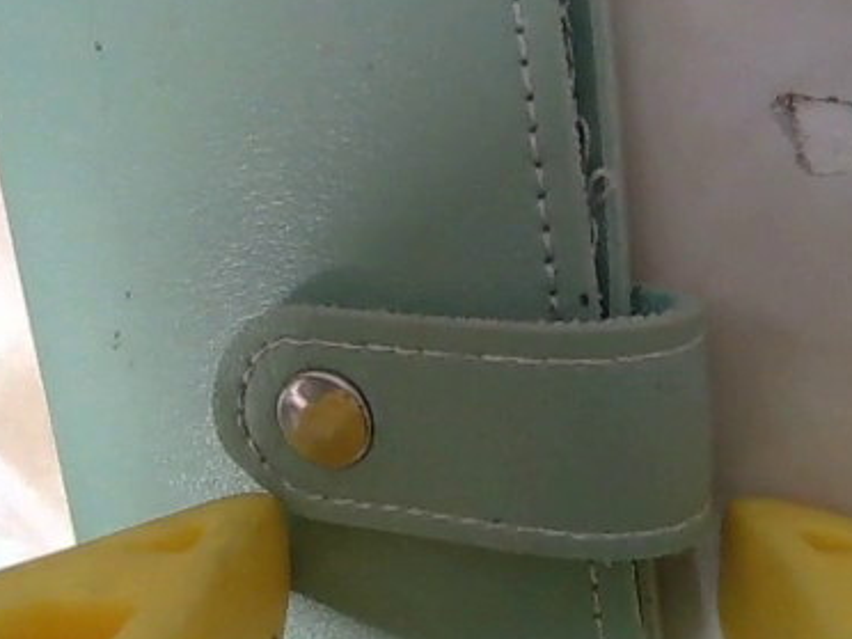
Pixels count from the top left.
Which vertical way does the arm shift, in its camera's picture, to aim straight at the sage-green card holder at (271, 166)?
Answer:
up
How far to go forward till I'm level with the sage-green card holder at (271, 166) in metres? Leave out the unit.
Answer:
0.014
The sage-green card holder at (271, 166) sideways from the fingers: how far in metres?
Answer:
left by 0.023
